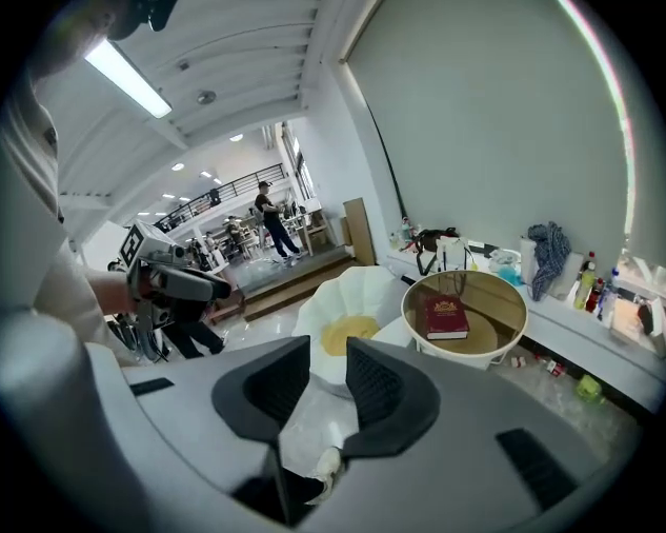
Compute the depth of the book near (447,316) in camera coordinates. Answer: approx. 58 centimetres
Judging from the image, how far is the spot at (343,186) from the book near (447,316)? Answer: approx. 222 centimetres
Please determine how far apart the spot at (351,285) and the spot at (322,362) are. Answer: approx. 62 centimetres
